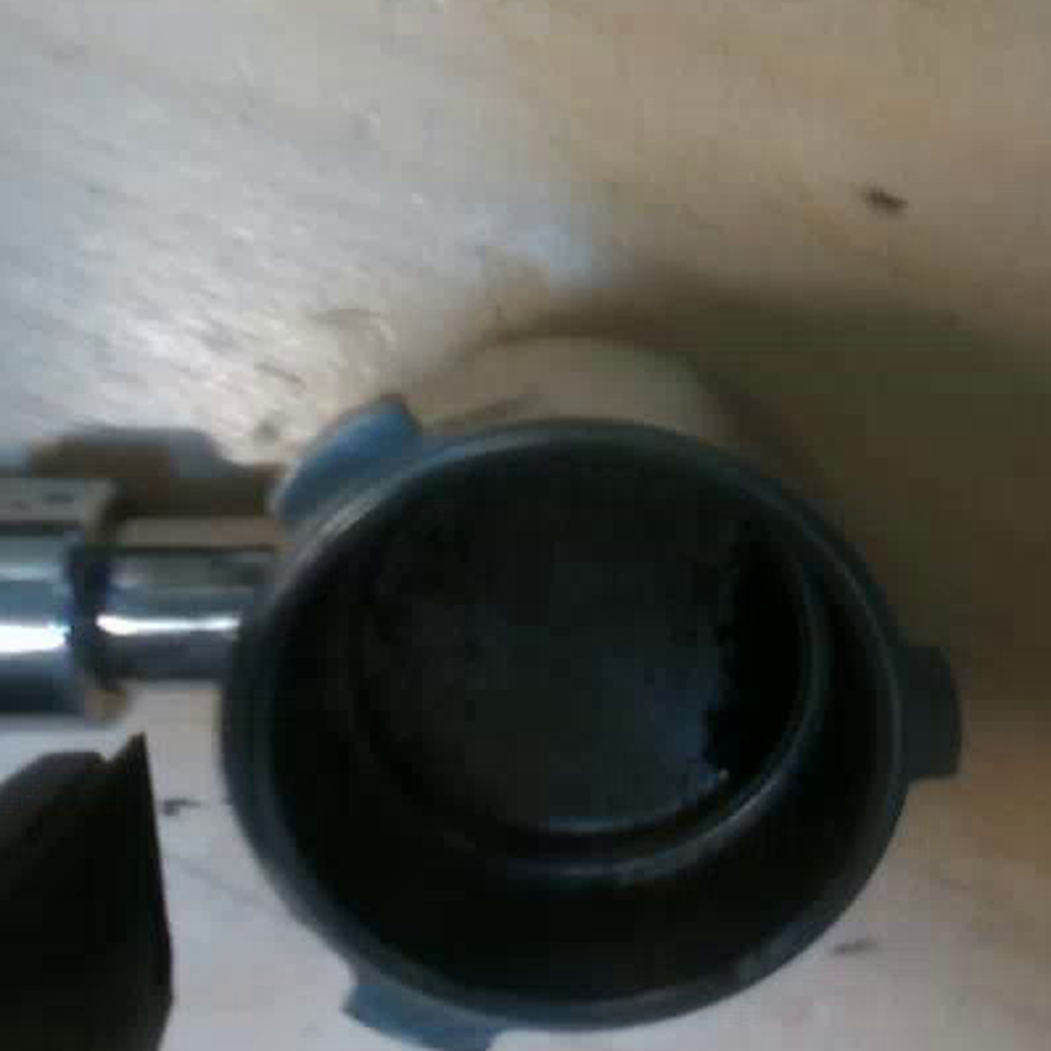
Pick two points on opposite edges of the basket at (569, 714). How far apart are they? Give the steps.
True size ≈ 6.0 cm
Edges: (223, 724), (912, 724)
Apparent size = 912 − 223 = 689 px
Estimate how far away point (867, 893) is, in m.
0.183
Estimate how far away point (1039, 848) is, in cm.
18.1
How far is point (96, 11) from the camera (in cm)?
16.9
